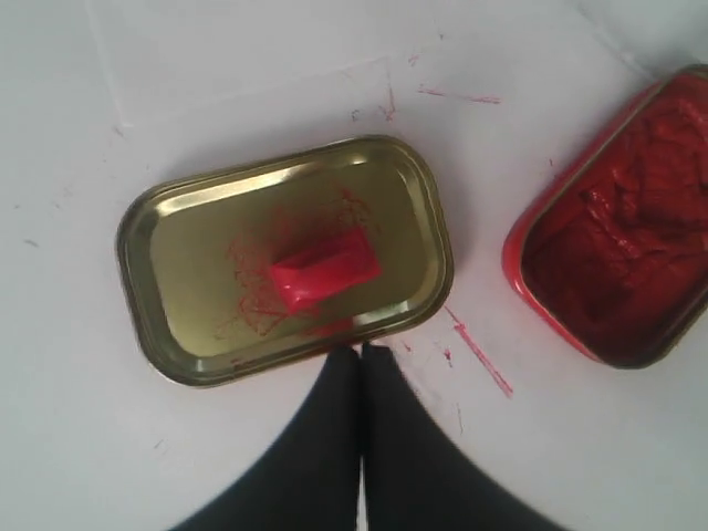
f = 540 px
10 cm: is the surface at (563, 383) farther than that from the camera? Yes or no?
Yes.

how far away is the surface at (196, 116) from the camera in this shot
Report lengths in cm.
23.4 cm.

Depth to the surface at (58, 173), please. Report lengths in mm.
229 mm.

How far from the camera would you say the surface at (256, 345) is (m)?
0.234 m.

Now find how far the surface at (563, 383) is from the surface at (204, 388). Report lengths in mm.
160 mm.

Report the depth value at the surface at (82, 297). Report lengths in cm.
22.9 cm.

